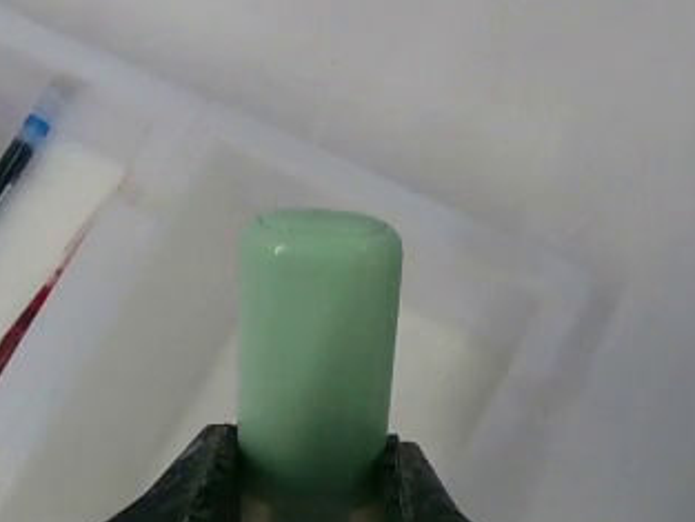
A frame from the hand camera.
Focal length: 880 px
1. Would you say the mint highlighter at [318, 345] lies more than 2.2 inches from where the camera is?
Yes.
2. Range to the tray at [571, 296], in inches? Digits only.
8.6
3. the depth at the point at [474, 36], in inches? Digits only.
13.3
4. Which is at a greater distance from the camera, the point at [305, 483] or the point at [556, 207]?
point at [556, 207]
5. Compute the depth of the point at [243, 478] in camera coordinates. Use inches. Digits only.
5.4
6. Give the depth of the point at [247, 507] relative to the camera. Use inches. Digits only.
5.4
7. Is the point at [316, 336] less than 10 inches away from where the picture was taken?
Yes.
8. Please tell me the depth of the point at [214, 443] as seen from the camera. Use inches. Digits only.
5.3
